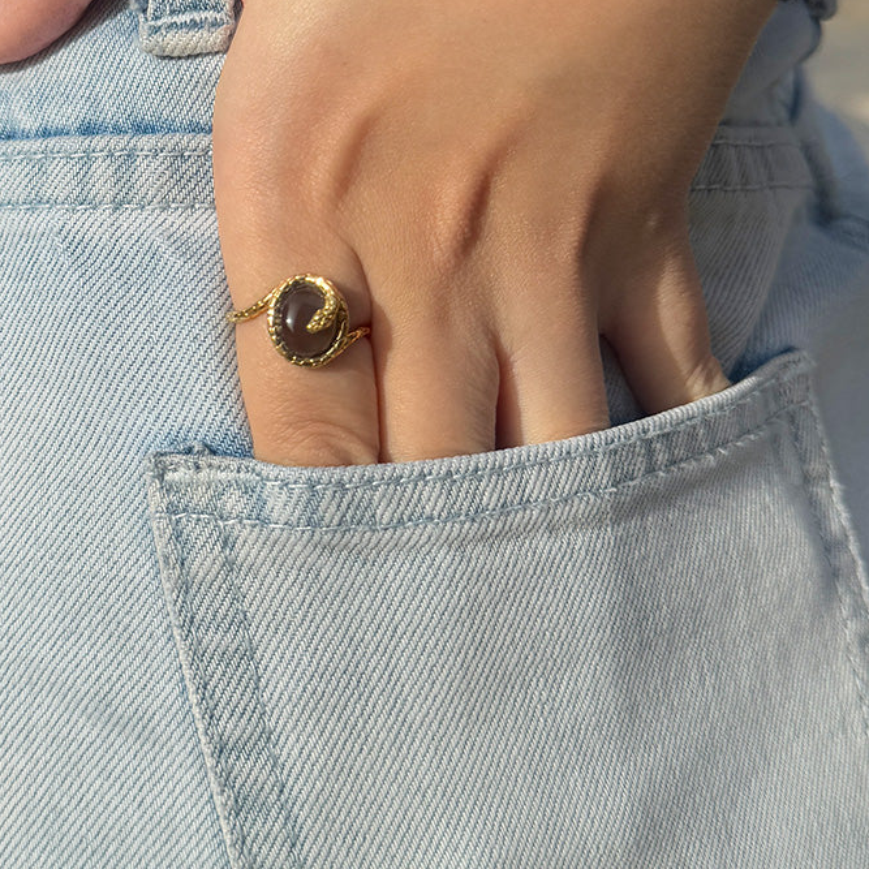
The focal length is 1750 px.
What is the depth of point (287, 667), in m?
0.248
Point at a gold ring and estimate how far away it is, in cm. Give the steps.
Location: (305, 319)
Opposite edges: (227, 313), (368, 334)
Size in the image = √((368 − 227)² + (334 − 313)²) = 143 px
Real size ≈ 2.1 cm
Depth = focal length × real size / size in the image = 1750 × 2.1 / 143 = 25.7 cm
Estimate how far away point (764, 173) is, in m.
0.298
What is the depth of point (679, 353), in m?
0.272
